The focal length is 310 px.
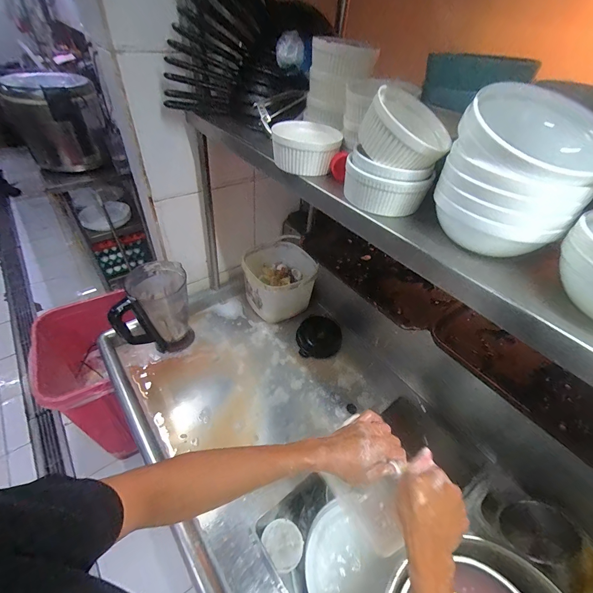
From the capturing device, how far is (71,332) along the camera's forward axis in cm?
122.6

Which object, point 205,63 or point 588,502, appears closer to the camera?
point 205,63

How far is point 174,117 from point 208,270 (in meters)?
0.461

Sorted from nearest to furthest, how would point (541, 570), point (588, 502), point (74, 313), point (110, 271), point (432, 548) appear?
point (432, 548) → point (541, 570) → point (588, 502) → point (74, 313) → point (110, 271)

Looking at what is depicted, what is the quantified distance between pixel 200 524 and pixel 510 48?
127.5 cm

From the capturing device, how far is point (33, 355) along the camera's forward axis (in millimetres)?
1170

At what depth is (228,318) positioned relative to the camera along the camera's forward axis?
3.373 ft

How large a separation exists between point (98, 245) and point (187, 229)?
1310 millimetres

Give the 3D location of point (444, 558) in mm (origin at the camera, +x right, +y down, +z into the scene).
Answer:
(169, 300, 352)

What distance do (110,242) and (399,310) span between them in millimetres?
1801

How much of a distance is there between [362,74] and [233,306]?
778 millimetres

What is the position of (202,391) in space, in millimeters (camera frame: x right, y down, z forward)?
(-258, 260, 845)

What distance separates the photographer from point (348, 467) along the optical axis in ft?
1.419

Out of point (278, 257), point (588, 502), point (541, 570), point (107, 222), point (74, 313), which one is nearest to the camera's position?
point (541, 570)

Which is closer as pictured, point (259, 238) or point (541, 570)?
point (541, 570)

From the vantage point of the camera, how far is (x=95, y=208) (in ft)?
5.589

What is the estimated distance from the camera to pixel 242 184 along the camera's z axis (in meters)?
0.872

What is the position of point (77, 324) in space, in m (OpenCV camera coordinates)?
(-0.873, 0.110, 1.226)

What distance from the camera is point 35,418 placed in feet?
4.748

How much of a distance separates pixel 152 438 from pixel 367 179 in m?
0.787

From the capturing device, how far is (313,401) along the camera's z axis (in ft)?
2.755

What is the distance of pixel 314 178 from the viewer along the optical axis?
0.480 metres

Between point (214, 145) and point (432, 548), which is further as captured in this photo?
point (214, 145)
